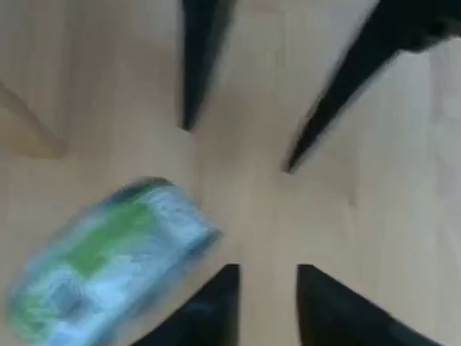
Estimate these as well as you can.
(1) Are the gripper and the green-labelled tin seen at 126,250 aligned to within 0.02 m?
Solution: No
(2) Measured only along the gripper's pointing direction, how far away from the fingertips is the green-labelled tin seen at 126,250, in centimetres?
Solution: Approx. 1.3 cm
